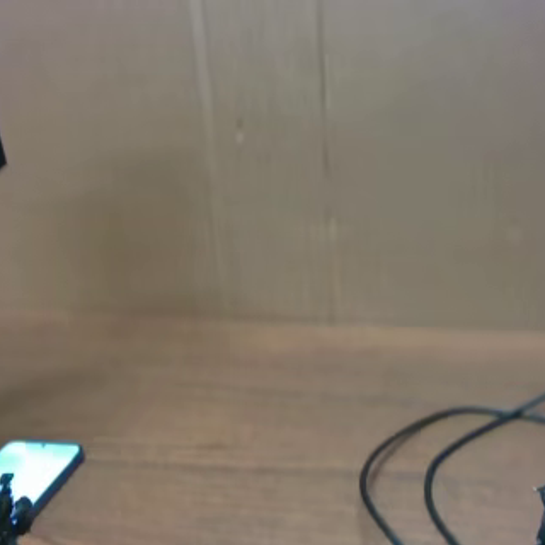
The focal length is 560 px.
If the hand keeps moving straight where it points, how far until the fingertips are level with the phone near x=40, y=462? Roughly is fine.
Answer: 27 cm
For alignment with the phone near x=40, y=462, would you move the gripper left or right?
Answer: left
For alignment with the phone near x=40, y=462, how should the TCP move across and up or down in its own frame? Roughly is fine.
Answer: 19 cm left, 23 cm down
